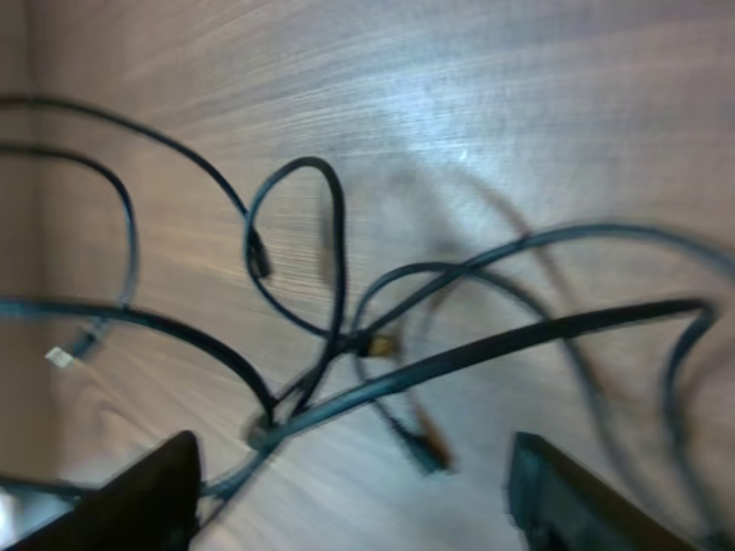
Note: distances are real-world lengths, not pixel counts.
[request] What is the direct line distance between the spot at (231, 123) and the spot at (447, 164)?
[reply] 0.207 m
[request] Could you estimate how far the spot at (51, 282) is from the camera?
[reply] 0.735 m
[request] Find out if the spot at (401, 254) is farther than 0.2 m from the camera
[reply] yes
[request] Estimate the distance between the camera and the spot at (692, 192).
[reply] 0.198 m
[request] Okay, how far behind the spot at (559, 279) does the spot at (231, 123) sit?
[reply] 0.159 m
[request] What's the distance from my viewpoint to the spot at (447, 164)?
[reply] 0.270 m
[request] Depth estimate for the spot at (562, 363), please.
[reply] 0.240 m
